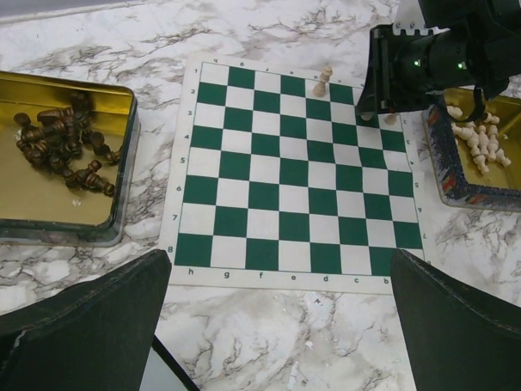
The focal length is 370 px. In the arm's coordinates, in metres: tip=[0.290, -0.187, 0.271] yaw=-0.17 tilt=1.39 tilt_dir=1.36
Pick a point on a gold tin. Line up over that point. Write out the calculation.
Gold tin: at (3, 202)
Spot straight below the gripper: (230, 353)
Gap right in the image ≈ -0.242 m
Gap up in the image ≈ 0.136 m
Image right, in the arm's axes = (cos(yaw), sin(yaw)) = (cos(-0.17), sin(-0.17)) = (0.986, -0.169)
Image up, in the arm's axes = (-sin(yaw), cos(yaw)) = (0.169, 0.986)
Move = gap right · image right + gap up · image up = -0.242 · (0.986, -0.169) + 0.136 · (0.169, 0.986) = (-0.216, 0.175) m
Target = tip + move = (0.290, -0.187) + (-0.216, 0.175) = (0.074, -0.012) m
Distance to move = √((-0.216)² + 0.175²) = 0.278 m
Lined up before moving (within 0.02 m)? 0.278 ≥ 0.02, so no
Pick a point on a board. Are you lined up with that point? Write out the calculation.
Board: at (294, 210)
Spot straight below the gripper: (230, 353)
Gap right in the image ≈ 0.062 m
Gap up in the image ≈ 0.164 m
Image right, in the arm's axes = (cos(yaw), sin(yaw)) = (cos(-0.17), sin(-0.17)) = (0.986, -0.169)
Image up, in the arm's axes = (-sin(yaw), cos(yaw)) = (0.169, 0.986)
Move = gap right · image right + gap up · image up = 0.062 · (0.986, -0.169) + 0.164 · (0.169, 0.986) = (0.089, 0.151) m
Target = tip + move = (0.290, -0.187) + (0.089, 0.151) = (0.379, -0.036) m
Distance to move = √(0.089² + 0.151²) = 0.175 m
Lined up (within 0.02 m)? 0.175 ≥ 0.02, so no
